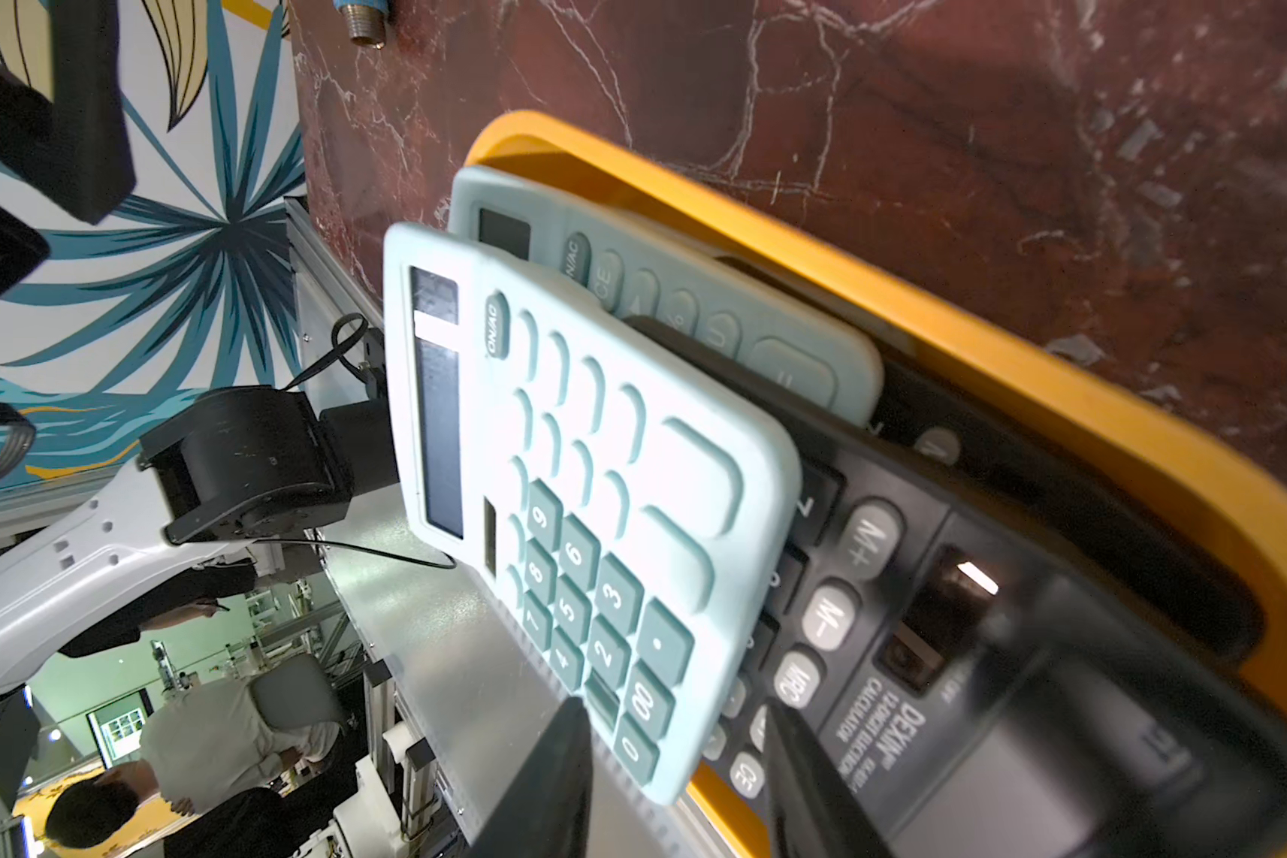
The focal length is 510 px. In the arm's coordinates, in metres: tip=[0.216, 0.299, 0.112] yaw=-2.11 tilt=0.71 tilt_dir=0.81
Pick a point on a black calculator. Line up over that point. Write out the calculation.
Black calculator: at (1054, 753)
Spot straight below the gripper: (741, 665)
Offset right in the image: about 0.055 m
Offset up in the image: about 0.002 m
Image right, in the arm's axes = (cos(yaw), sin(yaw)) = (cos(-2.11), sin(-2.11)) = (-0.513, -0.858)
Image up, in the arm's axes = (-sin(yaw), cos(yaw)) = (0.858, -0.513)
Move = offset right * image right + offset up * image up = 0.055 * (-0.513, -0.858) + 0.002 * (0.858, -0.513) = (-0.026, -0.048) m
New position = tip + move = (0.216, 0.299) + (-0.026, -0.048) = (0.190, 0.251) m
Distance to move = sqrt((-0.026)^2 + (-0.048)^2) = 0.055 m
Lined up before moving (within 0.02 m)? 0.055 >= 0.02, so no
